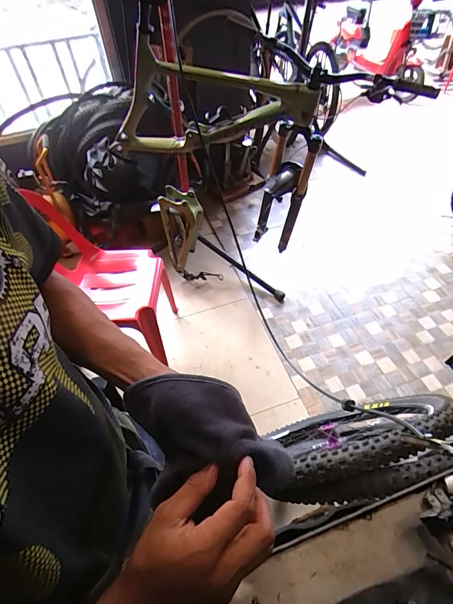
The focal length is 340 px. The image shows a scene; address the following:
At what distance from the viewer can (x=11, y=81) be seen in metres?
1.996

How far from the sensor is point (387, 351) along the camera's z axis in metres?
1.577

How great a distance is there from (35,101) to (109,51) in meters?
0.659

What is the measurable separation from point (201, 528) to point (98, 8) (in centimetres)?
215.4

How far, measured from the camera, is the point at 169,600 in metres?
0.268

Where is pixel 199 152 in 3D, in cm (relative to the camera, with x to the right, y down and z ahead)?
(-15.3, -86.0, 195.5)

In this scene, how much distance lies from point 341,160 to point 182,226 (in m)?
1.517

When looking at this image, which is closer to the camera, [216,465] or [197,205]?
[216,465]

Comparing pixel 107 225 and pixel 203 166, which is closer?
pixel 107 225

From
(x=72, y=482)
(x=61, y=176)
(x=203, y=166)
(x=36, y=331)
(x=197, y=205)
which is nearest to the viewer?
(x=36, y=331)

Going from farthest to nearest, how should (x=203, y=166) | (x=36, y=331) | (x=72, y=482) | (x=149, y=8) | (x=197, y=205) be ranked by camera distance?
(x=203, y=166)
(x=197, y=205)
(x=149, y=8)
(x=72, y=482)
(x=36, y=331)

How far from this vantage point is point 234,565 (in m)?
0.275

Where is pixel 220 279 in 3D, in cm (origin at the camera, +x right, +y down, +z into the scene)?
(-3.4, -12.2, 184.8)

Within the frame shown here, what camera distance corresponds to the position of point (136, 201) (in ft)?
6.019

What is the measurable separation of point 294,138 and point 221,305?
1.594 metres

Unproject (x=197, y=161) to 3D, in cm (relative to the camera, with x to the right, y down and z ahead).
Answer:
(-17.4, -83.4, 200.9)

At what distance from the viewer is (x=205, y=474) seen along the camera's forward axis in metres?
0.320

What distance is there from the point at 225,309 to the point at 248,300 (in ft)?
0.450

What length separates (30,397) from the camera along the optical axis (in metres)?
0.244

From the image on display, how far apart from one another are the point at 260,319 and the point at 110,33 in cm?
161.3

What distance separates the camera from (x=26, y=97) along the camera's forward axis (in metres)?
2.032

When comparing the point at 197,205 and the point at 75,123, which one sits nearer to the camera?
the point at 197,205

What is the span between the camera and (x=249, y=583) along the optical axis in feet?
1.385
